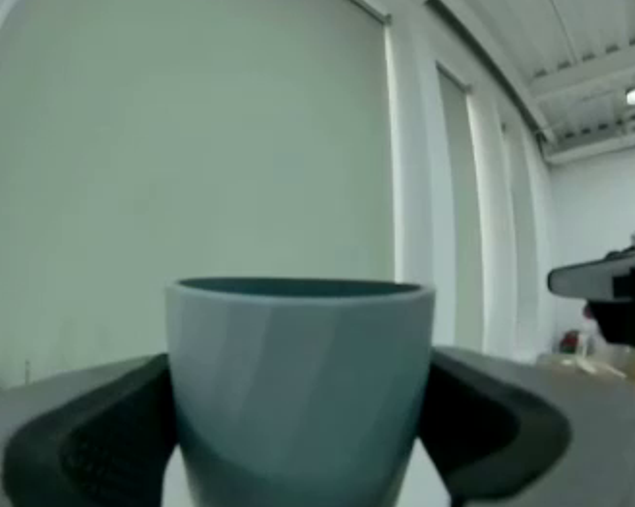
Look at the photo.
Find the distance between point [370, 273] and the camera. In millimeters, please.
Around 1193 millimeters.

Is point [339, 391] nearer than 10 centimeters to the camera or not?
Yep.

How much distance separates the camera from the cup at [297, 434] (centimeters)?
Around 7.0 centimeters.

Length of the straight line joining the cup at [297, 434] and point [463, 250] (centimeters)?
Around 202.3 centimeters.

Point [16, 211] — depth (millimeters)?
Around 456 millimeters.

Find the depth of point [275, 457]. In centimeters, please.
Around 7.1 centimeters.

